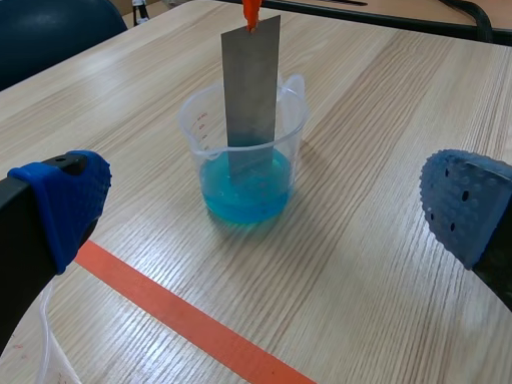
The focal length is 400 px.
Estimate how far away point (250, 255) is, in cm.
29.0
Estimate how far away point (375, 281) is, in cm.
26.6
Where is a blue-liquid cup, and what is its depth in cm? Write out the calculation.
Position in the image: (249, 198)
Opposite edges: (193, 157), (299, 146)
Size in pixels = sqrt((299 - 193)**2 + (157 - 146)**2) = 107 px
Real size ~ 7.7 cm
Depth = focal length * real size / size in pixels = 400 * 7.7 / 107 = 28.8 cm
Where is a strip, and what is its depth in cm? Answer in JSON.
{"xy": [252, 363], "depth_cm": 22.9}
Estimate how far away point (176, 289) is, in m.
0.27
